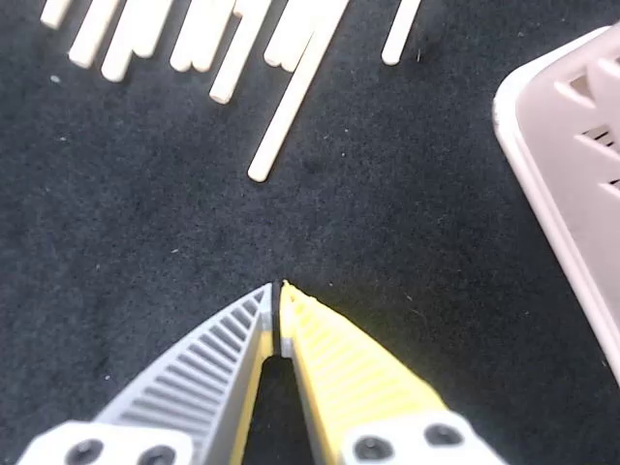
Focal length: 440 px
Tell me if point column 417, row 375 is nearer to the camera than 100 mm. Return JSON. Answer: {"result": false}
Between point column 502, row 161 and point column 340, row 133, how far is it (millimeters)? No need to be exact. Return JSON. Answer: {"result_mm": 62}
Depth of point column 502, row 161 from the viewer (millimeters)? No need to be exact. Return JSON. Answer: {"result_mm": 165}
